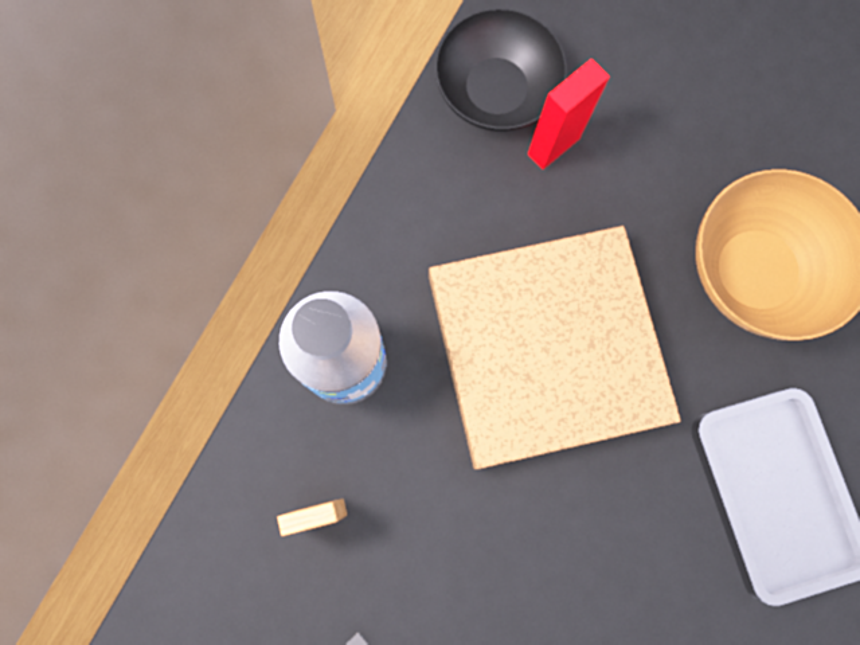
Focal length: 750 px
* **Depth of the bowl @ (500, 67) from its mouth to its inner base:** 2.5cm
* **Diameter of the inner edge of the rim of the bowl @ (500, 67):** 8.9cm
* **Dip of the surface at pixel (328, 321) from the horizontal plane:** 0°
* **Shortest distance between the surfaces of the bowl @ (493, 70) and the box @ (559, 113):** 0.8cm
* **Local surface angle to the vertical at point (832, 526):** 90°
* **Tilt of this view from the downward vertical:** 11°
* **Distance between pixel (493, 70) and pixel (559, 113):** 11.2cm
